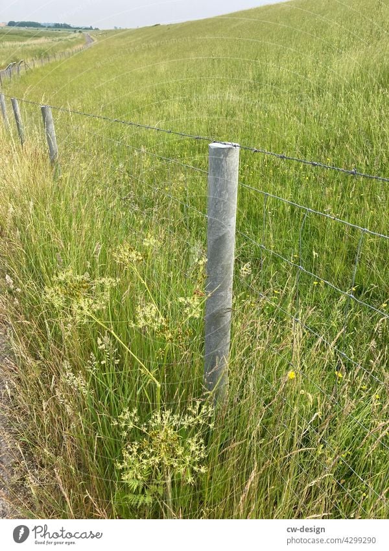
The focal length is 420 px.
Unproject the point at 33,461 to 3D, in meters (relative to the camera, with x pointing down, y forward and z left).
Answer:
(0.86, 1.95, 0.74)

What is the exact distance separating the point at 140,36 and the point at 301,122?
961 cm

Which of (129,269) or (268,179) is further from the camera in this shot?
(268,179)

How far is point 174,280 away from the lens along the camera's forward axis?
239 cm

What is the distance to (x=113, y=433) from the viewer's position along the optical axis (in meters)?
1.71

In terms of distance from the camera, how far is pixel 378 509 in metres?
1.42

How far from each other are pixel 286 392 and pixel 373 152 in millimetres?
2884

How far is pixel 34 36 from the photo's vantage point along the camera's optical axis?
133 inches

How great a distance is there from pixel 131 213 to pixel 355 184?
1915 millimetres

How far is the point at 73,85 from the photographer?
1224 cm

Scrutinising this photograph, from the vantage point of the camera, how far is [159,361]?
1.85m

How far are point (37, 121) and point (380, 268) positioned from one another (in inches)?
253

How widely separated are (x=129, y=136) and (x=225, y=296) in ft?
17.3

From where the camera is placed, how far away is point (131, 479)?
4.64 feet

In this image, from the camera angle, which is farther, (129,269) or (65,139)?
(65,139)

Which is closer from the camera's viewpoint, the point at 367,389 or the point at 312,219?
the point at 367,389

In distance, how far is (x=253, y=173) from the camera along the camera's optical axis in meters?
4.34

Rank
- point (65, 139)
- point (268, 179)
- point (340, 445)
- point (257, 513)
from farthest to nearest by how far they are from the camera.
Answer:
1. point (65, 139)
2. point (268, 179)
3. point (340, 445)
4. point (257, 513)

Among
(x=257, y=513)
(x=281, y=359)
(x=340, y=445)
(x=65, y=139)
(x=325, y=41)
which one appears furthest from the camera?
(x=325, y=41)

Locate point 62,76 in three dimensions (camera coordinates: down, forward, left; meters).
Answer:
(-7.67, 16.25, 5.08)

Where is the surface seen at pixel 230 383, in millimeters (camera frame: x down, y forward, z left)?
(461, 1806, -154)

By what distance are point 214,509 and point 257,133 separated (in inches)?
175

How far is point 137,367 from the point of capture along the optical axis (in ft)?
6.17
